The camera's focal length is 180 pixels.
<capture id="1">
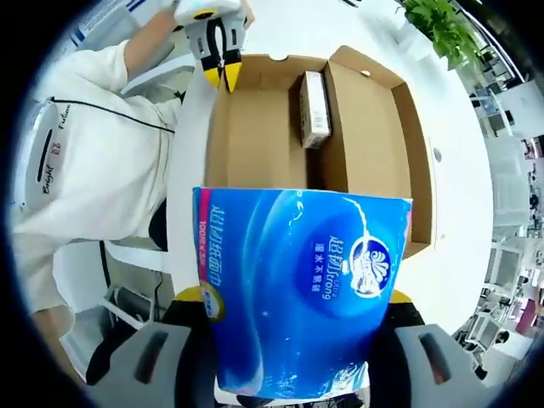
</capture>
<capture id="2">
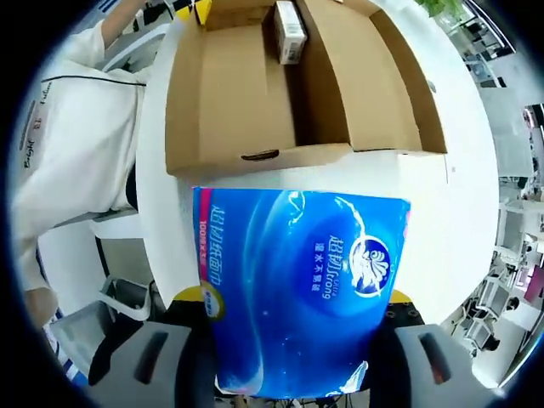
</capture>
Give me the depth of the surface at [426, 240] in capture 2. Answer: about 26.8 centimeters
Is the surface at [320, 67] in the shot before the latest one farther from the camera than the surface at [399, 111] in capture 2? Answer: yes
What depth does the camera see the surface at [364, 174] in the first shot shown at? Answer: about 20.4 centimeters
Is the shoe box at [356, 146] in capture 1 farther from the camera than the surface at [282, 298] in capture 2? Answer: yes
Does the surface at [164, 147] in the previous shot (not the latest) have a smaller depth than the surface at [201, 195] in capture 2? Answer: no
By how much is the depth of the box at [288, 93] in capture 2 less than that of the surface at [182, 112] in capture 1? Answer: 4.8 centimeters
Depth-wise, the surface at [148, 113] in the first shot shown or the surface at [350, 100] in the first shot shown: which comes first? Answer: the surface at [350, 100] in the first shot shown
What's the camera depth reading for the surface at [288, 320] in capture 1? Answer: about 5.7 centimeters
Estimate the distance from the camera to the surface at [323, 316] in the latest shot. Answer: about 5.8 centimeters
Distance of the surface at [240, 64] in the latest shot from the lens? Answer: about 19.4 centimeters
